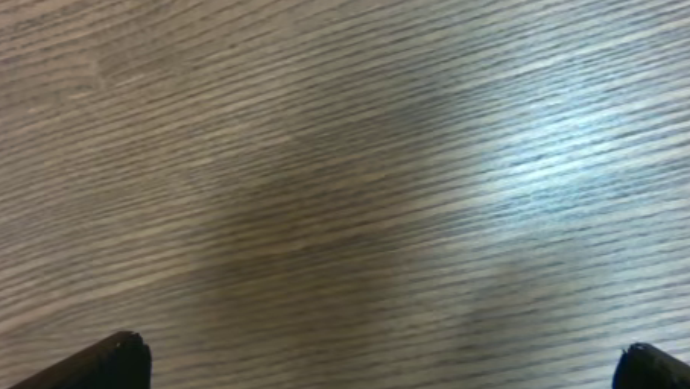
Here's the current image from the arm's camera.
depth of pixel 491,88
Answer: 176mm
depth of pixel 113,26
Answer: 210mm
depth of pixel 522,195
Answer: 175mm
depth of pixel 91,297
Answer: 218mm
